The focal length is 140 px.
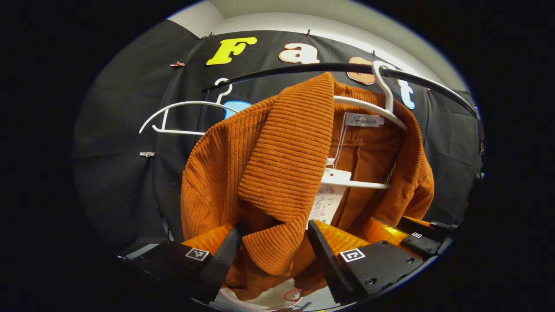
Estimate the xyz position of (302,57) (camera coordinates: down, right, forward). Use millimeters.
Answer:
(-657, 144, 585)

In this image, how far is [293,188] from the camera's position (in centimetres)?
9.0

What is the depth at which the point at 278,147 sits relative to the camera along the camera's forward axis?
0.092 metres

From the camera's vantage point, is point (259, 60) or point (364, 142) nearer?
point (364, 142)

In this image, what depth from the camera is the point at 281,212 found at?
8.8 centimetres

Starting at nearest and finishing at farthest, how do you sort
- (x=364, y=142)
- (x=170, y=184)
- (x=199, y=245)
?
1. (x=199, y=245)
2. (x=364, y=142)
3. (x=170, y=184)

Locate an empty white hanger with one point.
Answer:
(174,117)

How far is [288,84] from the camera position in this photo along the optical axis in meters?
0.613

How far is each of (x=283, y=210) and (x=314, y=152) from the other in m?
0.049

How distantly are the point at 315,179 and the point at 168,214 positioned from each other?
1.158 meters

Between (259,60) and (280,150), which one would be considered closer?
(280,150)

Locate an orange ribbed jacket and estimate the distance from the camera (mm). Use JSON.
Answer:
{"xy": [286, 164], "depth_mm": 91}

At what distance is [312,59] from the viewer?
22.92 inches

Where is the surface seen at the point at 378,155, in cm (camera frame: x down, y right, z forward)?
(-0.4, 12.6, 14.0)

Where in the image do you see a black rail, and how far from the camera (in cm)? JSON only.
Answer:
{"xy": [303, 67], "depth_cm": 17.5}

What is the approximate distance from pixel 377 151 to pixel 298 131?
0.118 m

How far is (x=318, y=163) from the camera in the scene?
0.295 ft

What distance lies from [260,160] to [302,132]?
0.036m

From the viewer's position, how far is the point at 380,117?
120mm

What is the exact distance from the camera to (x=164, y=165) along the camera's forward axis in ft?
2.240
